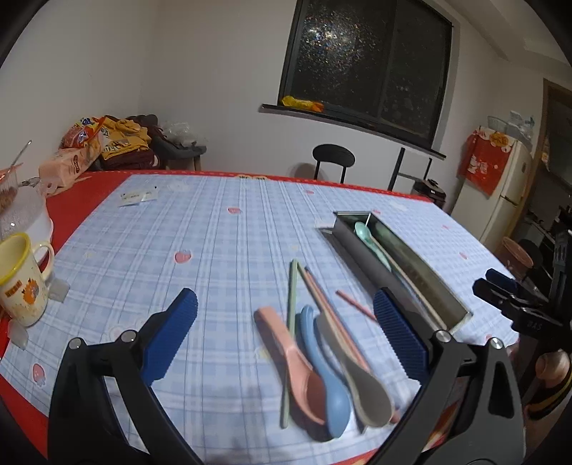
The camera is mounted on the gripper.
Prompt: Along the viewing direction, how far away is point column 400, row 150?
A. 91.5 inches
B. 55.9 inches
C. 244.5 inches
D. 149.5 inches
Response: B

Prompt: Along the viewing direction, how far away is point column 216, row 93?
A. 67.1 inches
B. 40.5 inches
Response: B

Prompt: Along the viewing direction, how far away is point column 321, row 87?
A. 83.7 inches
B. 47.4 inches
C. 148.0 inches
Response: B

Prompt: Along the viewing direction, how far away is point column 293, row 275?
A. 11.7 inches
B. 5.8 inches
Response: A

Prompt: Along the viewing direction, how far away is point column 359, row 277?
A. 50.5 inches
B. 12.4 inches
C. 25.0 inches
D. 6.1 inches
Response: B

